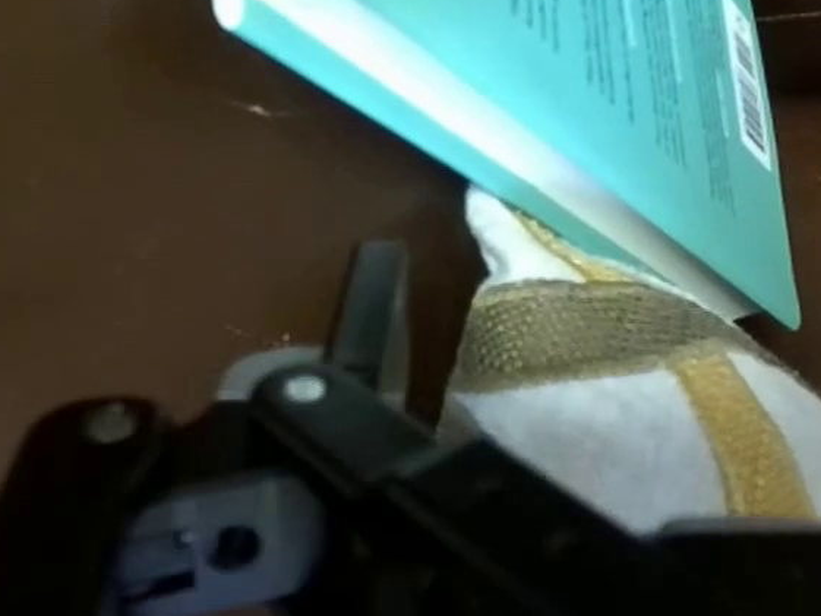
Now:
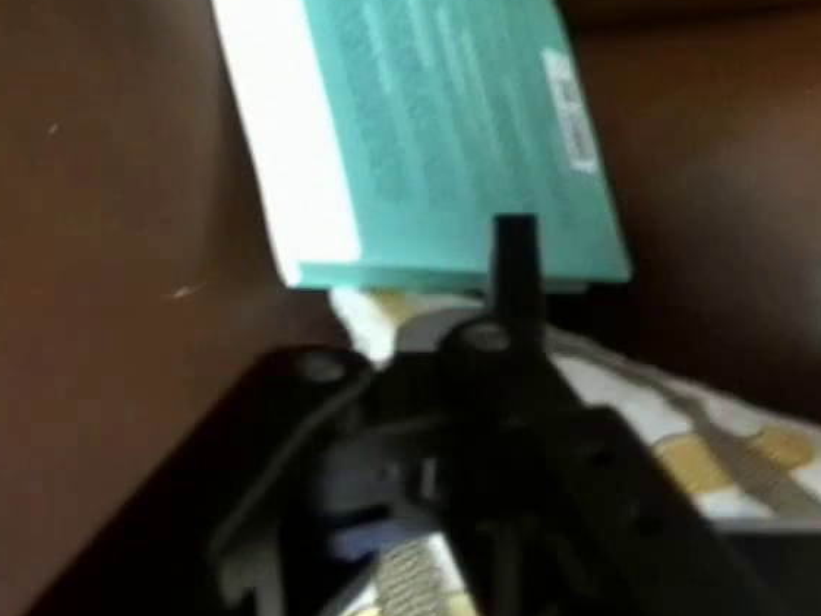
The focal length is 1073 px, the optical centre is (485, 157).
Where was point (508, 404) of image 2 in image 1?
on the gripper
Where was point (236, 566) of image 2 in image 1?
on the gripper
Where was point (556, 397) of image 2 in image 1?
on the gripper
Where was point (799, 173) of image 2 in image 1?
out of view
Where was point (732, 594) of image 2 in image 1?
on the gripper
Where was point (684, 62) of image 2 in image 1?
out of view
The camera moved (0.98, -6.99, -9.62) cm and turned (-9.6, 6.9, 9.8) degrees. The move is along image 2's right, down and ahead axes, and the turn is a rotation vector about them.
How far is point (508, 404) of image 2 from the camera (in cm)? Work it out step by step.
Same point in image 1: it moves with the camera, so can't triangulate
Depth ≈ 10.6 cm
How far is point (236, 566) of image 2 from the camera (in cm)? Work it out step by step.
Same point in image 1: it moves with the camera, so can't triangulate
Depth ≈ 8.9 cm
